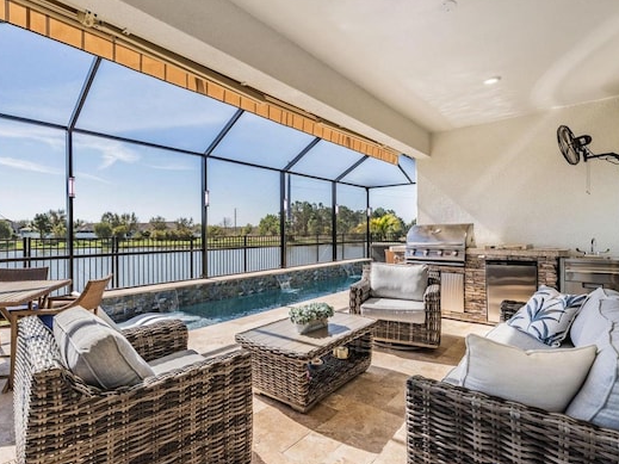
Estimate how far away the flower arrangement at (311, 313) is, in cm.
259.8
